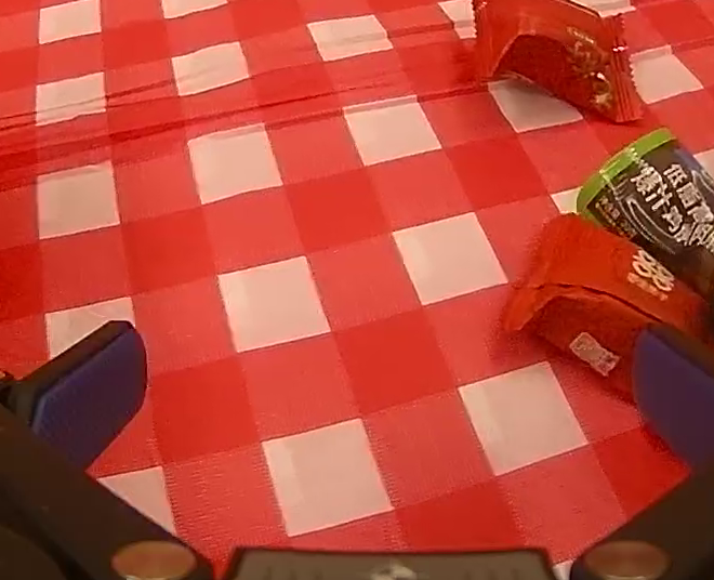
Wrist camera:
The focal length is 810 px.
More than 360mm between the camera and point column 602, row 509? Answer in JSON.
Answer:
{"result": false}
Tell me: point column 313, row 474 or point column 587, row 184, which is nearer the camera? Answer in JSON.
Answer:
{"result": "point column 313, row 474"}
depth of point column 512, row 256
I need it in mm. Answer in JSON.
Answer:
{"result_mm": 244}
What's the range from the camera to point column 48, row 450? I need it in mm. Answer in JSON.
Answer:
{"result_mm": 82}
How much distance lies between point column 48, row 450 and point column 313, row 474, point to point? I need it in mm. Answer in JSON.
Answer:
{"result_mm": 130}
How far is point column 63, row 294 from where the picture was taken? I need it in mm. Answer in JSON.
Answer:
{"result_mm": 237}
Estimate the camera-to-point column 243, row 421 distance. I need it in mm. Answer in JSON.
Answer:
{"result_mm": 216}
